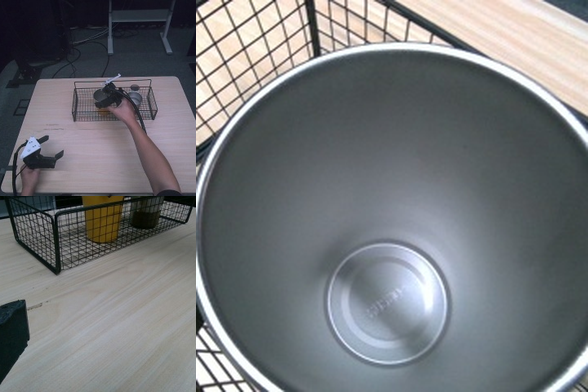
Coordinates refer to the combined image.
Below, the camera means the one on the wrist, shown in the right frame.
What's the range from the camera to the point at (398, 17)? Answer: approximately 25.9 cm
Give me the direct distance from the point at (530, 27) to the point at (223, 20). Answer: approximately 22.2 cm
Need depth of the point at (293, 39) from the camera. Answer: approximately 24.4 cm
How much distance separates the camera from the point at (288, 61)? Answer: approximately 23.5 cm
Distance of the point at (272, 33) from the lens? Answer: approximately 24.6 cm
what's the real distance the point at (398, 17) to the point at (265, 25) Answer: approximately 9.7 cm
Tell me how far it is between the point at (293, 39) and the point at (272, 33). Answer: approximately 1.8 cm
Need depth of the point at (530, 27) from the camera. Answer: approximately 26.1 cm
